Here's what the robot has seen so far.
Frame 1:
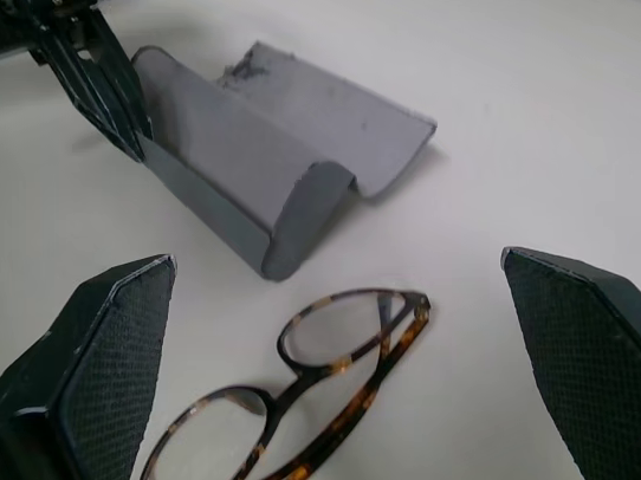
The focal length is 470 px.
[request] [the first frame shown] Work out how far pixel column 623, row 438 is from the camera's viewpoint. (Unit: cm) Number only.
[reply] 6.7
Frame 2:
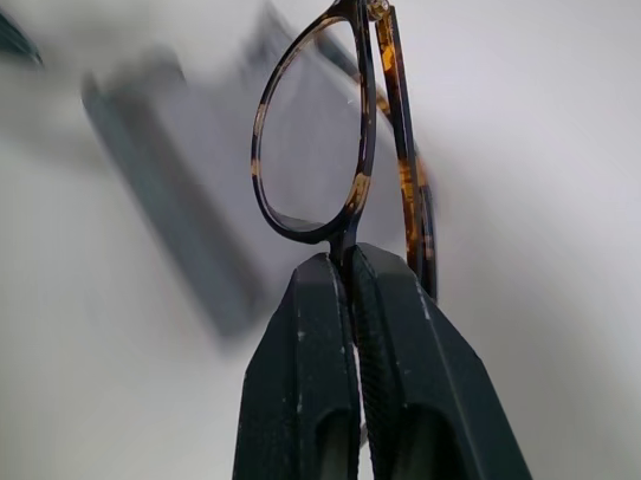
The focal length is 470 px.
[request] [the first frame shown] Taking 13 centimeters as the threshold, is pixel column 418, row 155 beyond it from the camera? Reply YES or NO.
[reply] YES
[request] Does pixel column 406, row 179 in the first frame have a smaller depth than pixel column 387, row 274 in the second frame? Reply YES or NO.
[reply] NO
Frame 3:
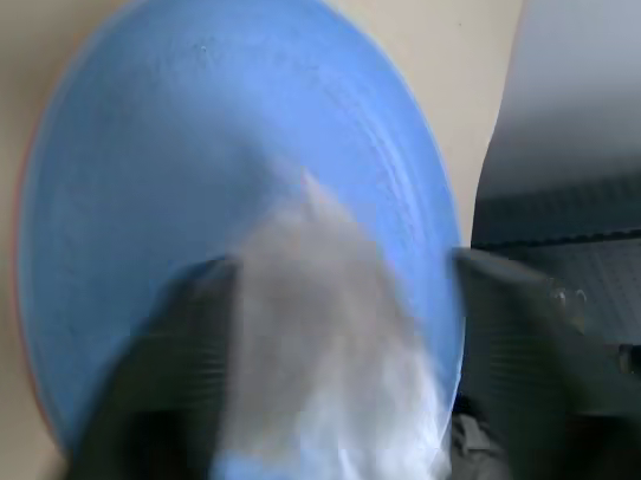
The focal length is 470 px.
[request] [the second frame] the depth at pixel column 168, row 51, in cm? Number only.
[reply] 28.8
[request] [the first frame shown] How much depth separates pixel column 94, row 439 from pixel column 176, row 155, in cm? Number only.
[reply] 16.6
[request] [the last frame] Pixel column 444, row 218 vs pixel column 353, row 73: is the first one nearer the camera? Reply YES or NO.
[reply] NO
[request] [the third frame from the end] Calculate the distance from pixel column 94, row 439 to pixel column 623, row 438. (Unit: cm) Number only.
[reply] 7.4
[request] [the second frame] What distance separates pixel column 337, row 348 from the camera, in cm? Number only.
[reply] 6.6
